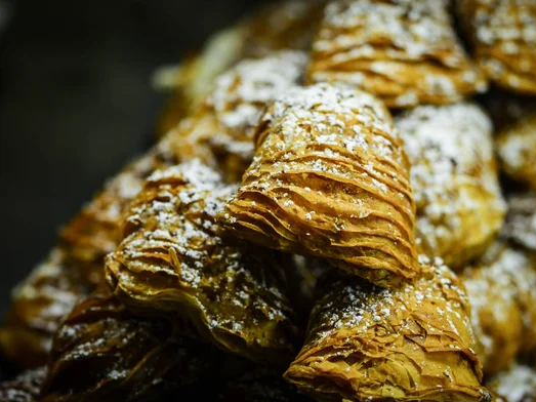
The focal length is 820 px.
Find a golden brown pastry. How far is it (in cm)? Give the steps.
Location: (330, 185)
Endpoints: (271, 105), (400, 281)
Size in the image = √((400 − 271)² + (281 − 105)²) = 218 px
Physical size ≈ 8.0 cm
Depth = focal length × physical size ÷ size in the image = 820 × 8.0 ÷ 218 = 30.1 cm
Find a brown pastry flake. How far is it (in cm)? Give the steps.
Location: (200, 269)
Endpoints: (136, 197), (284, 361)
Size in the image = √((284 − 136)² + (361 − 197)²) = 221 px
Physical size ≈ 8.4 cm
Depth = focal length × physical size ÷ size in the image = 820 × 8.4 ÷ 221 = 31.2 cm
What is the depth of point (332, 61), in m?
0.384
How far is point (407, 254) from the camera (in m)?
0.301
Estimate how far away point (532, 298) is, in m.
0.397
